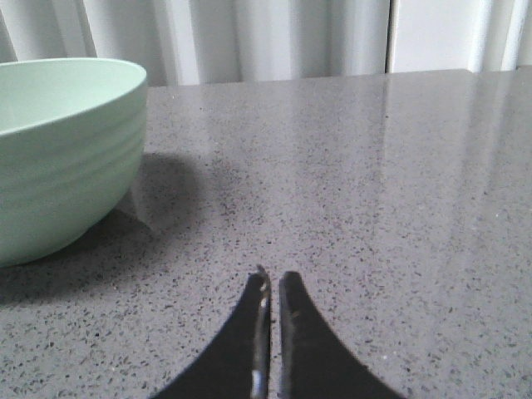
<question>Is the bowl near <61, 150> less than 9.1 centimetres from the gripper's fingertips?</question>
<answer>No</answer>
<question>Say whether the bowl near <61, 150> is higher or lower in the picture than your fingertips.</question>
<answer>Higher</answer>
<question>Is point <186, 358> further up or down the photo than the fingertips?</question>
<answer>Down</answer>
